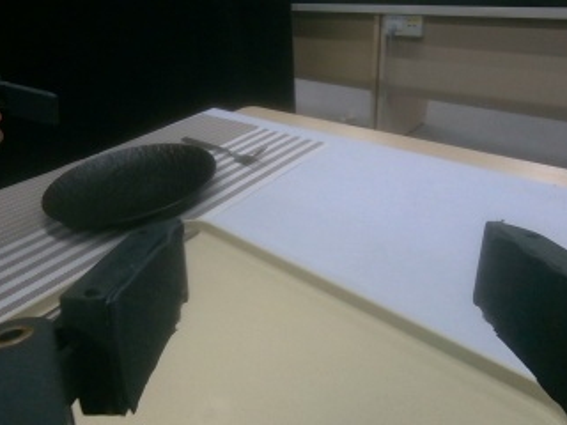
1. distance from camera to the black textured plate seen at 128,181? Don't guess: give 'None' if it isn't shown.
Around 20.7 inches.
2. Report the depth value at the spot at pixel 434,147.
Around 23.0 inches.
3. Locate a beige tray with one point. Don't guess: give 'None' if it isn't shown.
293,346
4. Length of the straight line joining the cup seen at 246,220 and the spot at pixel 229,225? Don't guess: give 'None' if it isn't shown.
None
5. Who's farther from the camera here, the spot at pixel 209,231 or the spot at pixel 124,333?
The spot at pixel 209,231.
